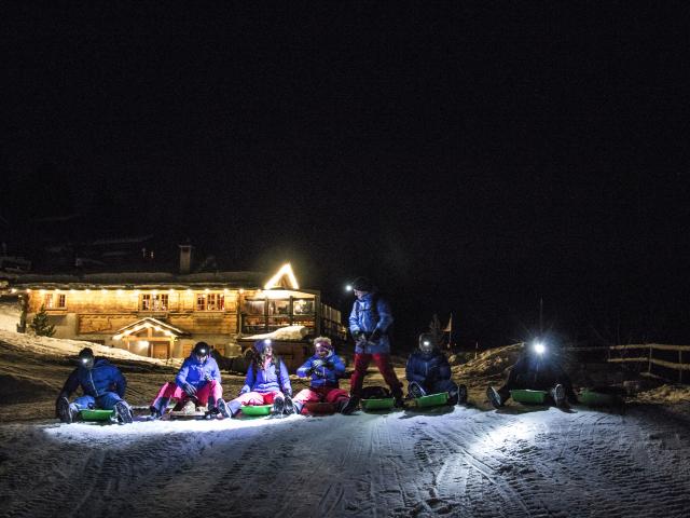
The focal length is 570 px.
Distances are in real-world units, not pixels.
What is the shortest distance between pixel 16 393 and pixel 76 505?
10.2 meters

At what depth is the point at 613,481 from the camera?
491cm

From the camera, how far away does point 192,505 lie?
4.77 metres

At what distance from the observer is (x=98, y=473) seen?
5.77m

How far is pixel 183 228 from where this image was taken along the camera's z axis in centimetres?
7325

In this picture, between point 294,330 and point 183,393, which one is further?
point 294,330

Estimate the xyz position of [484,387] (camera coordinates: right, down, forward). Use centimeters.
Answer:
(399, 368, 1630)

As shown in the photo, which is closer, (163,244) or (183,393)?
(183,393)

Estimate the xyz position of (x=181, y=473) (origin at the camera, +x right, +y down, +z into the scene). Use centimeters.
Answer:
(-164, 216, 575)

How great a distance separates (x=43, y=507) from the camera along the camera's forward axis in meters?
4.80

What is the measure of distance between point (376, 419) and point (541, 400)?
8.69 ft

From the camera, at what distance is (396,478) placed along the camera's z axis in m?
5.27

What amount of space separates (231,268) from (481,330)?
5020 cm

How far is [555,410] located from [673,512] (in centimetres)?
424

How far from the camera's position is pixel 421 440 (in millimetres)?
6742

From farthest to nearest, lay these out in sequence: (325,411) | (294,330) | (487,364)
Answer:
(294,330), (487,364), (325,411)

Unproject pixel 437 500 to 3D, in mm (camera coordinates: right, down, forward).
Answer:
(751, 1963, 4648)

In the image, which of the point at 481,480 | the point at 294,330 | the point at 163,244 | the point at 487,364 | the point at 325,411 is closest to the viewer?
the point at 481,480

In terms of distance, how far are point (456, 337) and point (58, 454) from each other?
228 ft

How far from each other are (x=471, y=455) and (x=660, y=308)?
47.3m

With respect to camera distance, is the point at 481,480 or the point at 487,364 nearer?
the point at 481,480

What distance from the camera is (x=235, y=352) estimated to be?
1326 inches

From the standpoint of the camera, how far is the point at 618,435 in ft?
21.1
